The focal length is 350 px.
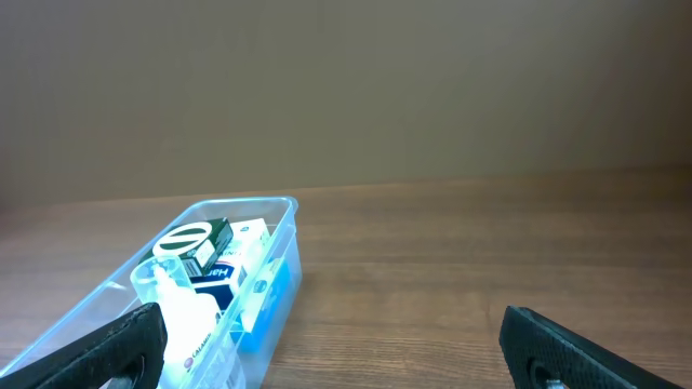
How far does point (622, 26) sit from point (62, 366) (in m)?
0.663

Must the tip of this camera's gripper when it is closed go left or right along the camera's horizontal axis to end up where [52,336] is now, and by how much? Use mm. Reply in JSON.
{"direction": "left", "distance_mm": 202}

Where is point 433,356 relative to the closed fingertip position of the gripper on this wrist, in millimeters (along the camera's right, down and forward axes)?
(77, 104, 203)

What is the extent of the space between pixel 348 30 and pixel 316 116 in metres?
0.145

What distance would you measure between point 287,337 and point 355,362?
0.242 feet

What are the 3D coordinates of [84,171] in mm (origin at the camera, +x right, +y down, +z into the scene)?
(-535, -46, 720)

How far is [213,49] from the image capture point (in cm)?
57.2

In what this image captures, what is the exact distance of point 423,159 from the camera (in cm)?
61.3

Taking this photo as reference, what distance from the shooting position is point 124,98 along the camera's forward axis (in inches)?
24.96

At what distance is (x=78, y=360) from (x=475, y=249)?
42.0cm

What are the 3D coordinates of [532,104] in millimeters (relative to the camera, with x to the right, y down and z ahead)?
(297, -140, 546)

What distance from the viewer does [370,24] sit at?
1.721ft

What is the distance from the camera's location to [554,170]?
59.0cm

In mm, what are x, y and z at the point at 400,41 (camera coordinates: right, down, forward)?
(88, -230, 530)

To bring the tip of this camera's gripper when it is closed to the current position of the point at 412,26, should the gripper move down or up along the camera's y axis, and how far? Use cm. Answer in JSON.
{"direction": "up", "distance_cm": 28.3}

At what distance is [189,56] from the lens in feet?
1.911

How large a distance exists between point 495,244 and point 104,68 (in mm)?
694

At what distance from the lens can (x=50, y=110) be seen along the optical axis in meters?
0.665

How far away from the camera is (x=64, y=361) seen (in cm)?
6.2

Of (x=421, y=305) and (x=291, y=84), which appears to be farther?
(x=291, y=84)

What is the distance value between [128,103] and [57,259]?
0.290 metres

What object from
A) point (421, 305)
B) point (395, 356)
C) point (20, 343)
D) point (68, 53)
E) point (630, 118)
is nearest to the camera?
point (395, 356)

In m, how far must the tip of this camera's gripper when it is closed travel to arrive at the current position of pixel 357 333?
0.257

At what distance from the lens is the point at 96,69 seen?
0.615 meters

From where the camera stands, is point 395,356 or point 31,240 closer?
point 395,356

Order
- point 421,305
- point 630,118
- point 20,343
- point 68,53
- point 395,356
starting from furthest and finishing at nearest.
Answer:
point 68,53 > point 630,118 > point 20,343 > point 421,305 > point 395,356
